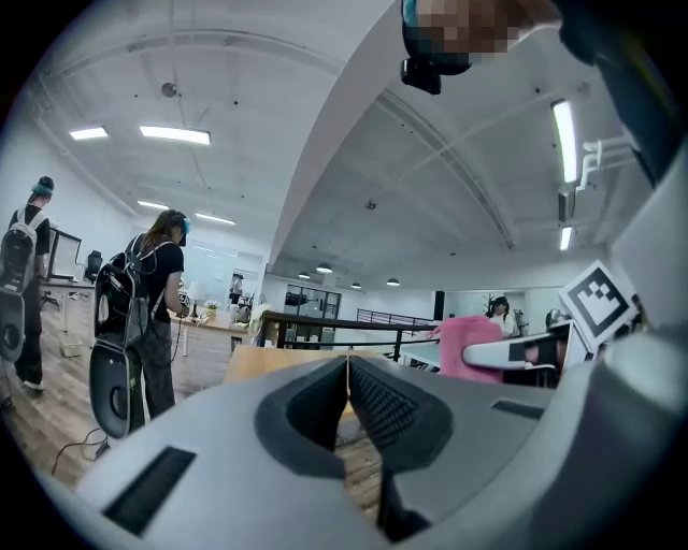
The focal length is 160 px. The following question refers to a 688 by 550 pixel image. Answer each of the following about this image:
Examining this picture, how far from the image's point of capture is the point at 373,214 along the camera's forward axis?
3781 mm

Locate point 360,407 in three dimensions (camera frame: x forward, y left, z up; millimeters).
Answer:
(87, -11, -86)

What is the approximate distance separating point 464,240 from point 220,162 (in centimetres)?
654.9

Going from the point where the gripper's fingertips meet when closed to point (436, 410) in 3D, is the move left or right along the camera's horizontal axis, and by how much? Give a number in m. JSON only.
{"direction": "right", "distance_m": 0.026}

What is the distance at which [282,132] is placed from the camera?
2.046m

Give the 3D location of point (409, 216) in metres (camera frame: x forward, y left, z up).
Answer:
(3.619, -1.559, 1.408)

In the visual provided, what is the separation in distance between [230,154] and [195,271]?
145.76 inches

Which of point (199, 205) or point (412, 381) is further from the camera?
point (199, 205)

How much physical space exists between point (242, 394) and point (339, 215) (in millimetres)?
4309

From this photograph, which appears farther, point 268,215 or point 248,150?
point 268,215

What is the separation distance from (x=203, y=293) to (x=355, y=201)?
128.71 inches

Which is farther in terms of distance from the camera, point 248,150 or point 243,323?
point 248,150

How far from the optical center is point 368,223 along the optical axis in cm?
425.3

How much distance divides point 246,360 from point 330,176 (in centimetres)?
314.6

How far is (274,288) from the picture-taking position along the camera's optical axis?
5.868 m

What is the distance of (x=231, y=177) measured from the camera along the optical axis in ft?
10.128

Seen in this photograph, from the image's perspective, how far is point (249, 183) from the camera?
3.312 metres

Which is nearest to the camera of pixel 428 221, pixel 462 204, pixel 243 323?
pixel 243 323

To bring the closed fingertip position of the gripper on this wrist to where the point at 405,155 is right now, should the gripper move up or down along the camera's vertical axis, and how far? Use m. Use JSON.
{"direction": "up", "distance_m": 1.916}

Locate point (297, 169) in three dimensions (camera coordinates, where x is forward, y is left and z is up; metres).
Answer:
(1.168, 0.389, 0.873)

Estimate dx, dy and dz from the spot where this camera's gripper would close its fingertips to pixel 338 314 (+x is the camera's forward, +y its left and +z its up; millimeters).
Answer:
(6290, 263, -1552)

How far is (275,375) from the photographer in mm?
77

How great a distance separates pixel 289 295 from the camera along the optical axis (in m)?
5.981

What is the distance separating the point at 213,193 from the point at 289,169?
2815 millimetres

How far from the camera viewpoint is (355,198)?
131.32 inches

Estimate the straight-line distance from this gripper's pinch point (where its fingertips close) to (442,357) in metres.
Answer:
0.150

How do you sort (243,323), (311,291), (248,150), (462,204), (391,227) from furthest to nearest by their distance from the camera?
(311,291) → (391,227) → (462,204) → (248,150) → (243,323)
